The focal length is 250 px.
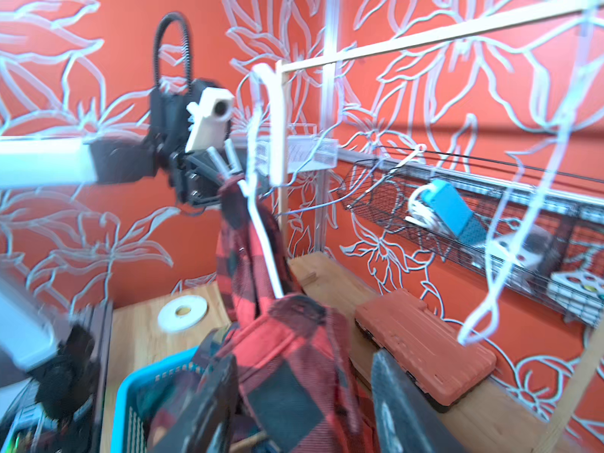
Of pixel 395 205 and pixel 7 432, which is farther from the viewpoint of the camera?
pixel 395 205

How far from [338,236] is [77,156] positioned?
2.658ft

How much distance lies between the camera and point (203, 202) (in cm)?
33.0

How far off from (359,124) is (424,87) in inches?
9.14

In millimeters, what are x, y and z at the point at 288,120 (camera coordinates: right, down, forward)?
(-44, -339, 866)

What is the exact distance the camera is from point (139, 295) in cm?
79.9

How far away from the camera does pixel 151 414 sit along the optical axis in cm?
41.2

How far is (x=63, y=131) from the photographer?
59.4 centimetres

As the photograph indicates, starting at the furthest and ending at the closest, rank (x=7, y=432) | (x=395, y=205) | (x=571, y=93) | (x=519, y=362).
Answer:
(x=395, y=205) > (x=519, y=362) > (x=7, y=432) > (x=571, y=93)

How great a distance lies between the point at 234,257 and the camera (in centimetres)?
26.9

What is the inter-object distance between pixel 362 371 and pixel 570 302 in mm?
382

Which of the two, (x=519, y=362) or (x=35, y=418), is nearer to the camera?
(x=35, y=418)

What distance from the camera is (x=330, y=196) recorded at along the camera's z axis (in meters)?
1.01

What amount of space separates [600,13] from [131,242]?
3.460ft

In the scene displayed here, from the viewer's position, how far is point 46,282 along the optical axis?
67.1cm

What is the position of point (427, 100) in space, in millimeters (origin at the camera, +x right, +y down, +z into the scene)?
(304, -283, 598)

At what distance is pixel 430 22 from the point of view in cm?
55.8
